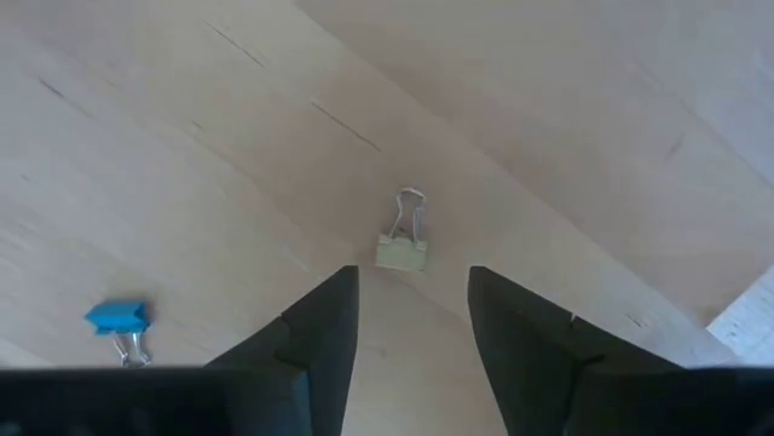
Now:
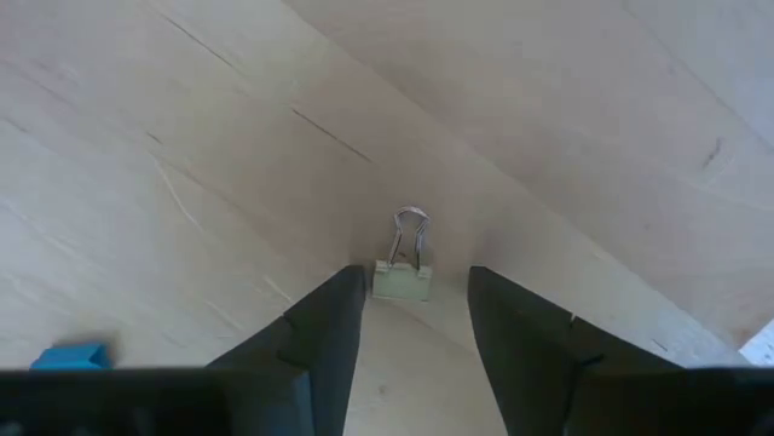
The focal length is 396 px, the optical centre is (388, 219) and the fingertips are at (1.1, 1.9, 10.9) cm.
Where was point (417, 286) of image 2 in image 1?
[414, 257]
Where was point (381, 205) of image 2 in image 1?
[385, 187]
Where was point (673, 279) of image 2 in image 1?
[643, 262]
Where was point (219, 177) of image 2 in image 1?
[250, 162]
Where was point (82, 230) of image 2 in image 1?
[132, 205]
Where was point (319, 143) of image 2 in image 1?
[334, 133]
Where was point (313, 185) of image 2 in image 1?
[329, 171]
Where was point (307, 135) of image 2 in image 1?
[324, 126]
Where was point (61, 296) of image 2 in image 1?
[109, 259]
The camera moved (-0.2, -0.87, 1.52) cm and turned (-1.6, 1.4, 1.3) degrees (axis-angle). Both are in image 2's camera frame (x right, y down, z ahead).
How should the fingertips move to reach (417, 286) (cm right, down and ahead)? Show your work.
Same point in image 1: (414, 257)
Lens distortion: small
Without the rotation = (414, 257) rotated by (1.6, -1.4, -1.3) degrees = (405, 245)
Shift in y = 245 - 286 = -41 px
Pixels from centre = 245 - 219 = 26 px
Depth = (focal length * move down - pixels from centre * move ahead) / shift = (396 * (-0.87) - 26 * 1.52) / (-41) = (-344.52 - 39.52) / (-41) = -384.04 / (-41) = 9.4 cm
Right of the camera = (x - centre x) * depth / focal length = (417 - 388) * 9.4 / 396 = 0.7 cm
Down from the camera = (y - centre y) * depth / focal length = (286 - 219) * 9.4 / 396 = 1.6 cm
Offset = (right, down, depth) - fingertips = (0.7, 1.6, 9.4) - (1.1, 1.9, 10.9) = (-0.4, -0.3, -1.5) cm
If I closed now, would that point be between the fingertips? yes
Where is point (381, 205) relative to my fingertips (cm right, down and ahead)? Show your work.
Same point in image 1: (385, 187)
Lens distortion: small
Without the rotation = (385, 187) rotated by (1.6, -1.4, -1.3) degrees = (374, 176)
Shift in y = 176 - 205 = -29 px
Pixels from centre = 176 - 219 = -43 px
Depth = (focal length * move down - pixels from centre * move ahead) / shift = (396 * (-0.87) - (-43) * 1.52) / (-29) = (-344.52 - (-65.36)) / (-29) = -279.16 / (-29) = 9.6 cm
Right of the camera = (x - centre x) * depth / focal length = (381 - 388) * 9.6 / 396 = -0.2 cm
Down from the camera = (y - centre y) * depth / focal length = (205 - 219) * 9.6 / 396 = -0.3 cm
Offset = (right, down, depth) - fingertips = (-0.2, -0.3, 9.6) - (1.1, 1.9, 10.9) = (-1.3, -2.2, -1.3) cm
If I closed now, would that point be between the fingertips? no
